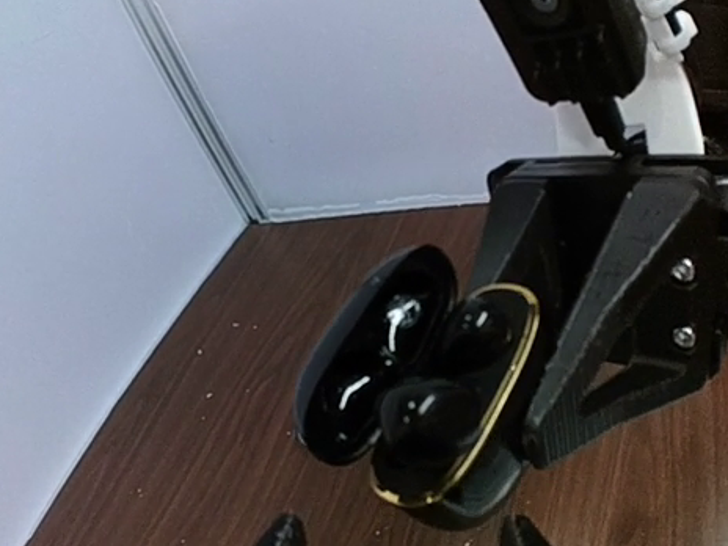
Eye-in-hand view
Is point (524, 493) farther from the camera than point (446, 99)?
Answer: No
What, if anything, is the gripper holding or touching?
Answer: An open black earbud case
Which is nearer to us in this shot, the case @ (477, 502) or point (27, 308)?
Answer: case @ (477, 502)
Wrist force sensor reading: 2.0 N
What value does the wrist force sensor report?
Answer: The wrist force sensor reports 2.0 N.
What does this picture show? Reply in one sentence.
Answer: A black robotic gripper is holding an open, glossy black earbud case with a gold-coloured rim above a brown wood-grain surface.
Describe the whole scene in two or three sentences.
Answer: A black mechanical gripper with visible screws reaches in from the right and holds an open black case with a gold-coloured rim. Below it is a dark brown wood-grain surface with a few small pale specks. Plain pale panels stand behind and to the left, meeting at a corner.
